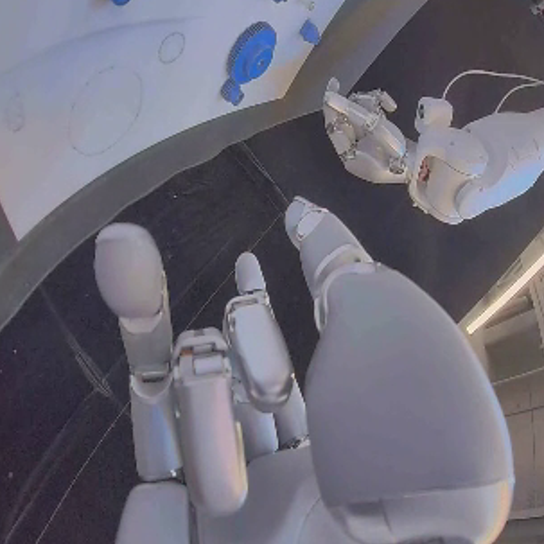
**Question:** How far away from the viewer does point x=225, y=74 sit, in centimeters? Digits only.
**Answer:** 23

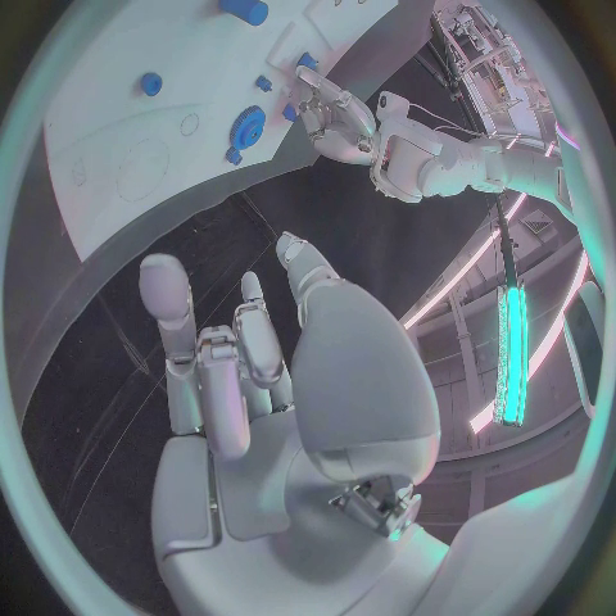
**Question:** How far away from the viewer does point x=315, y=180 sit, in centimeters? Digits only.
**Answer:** 90

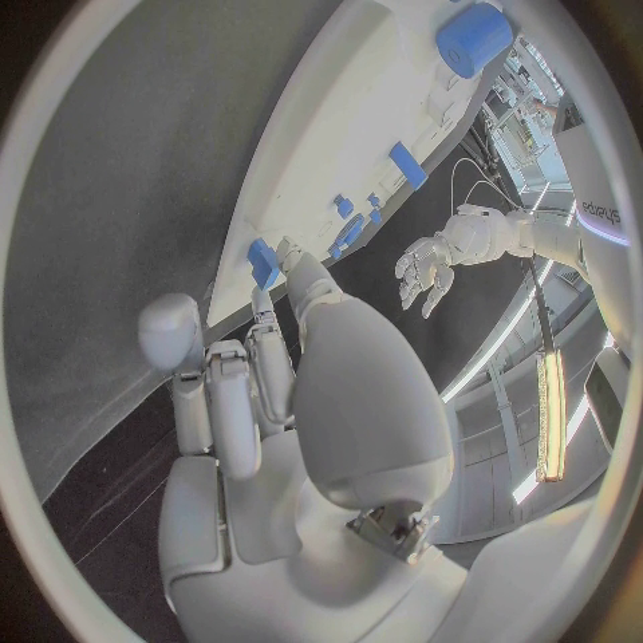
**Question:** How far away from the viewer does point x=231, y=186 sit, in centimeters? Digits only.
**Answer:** 8

